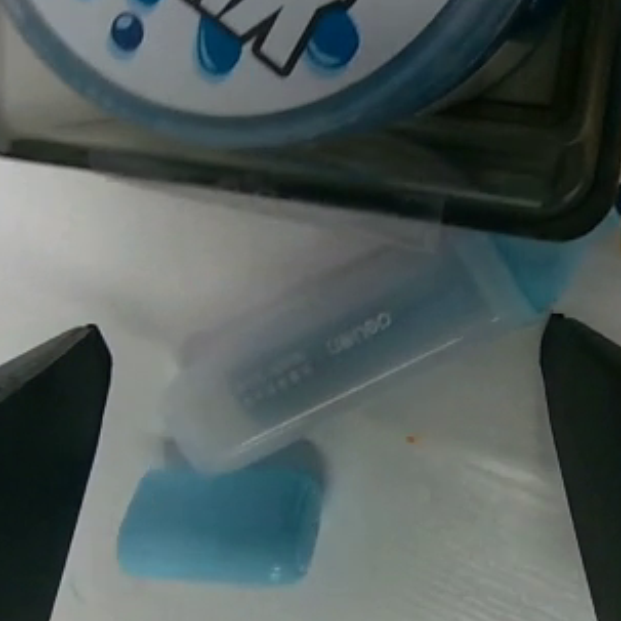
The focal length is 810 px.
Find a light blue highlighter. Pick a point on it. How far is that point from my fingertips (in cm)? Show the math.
Where the fingertips would meet: at (323, 342), depth: about 14.9 cm
Light blue highlighter: at (240, 527), depth: about 16.8 cm
Ahead = object depth - fingertip depth = 16.8 - 14.9 = 1.9 cm
Right of the fingertips: about -1.8 cm
Down from the fingertips: about 4.1 cm
Distance = sqrt(ahead^2 + right^2 + down^2) = sqrt(1.9^2 + (-1.8)^2 + 4.1^2) = 4.9 cm
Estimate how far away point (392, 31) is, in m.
0.077
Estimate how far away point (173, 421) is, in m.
0.180
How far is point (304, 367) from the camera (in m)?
0.168
